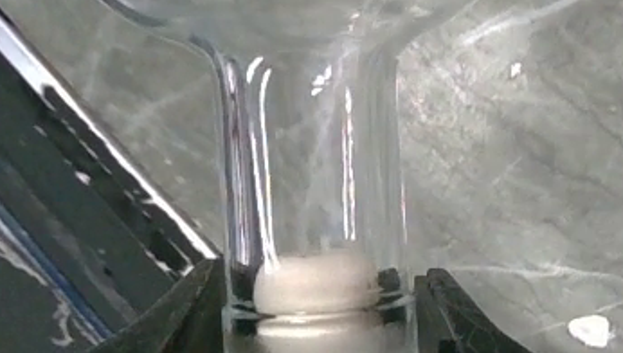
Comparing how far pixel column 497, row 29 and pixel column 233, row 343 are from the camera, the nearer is pixel column 233, row 343.
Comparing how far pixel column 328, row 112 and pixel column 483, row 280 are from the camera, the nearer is pixel column 328, row 112.
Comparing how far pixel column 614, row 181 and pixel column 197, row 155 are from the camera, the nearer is pixel column 614, row 181.
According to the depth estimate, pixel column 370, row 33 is 13.9 cm from the camera.
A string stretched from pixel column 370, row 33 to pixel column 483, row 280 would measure 9.5 cm.
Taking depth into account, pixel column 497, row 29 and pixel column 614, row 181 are 4.7 cm apart.
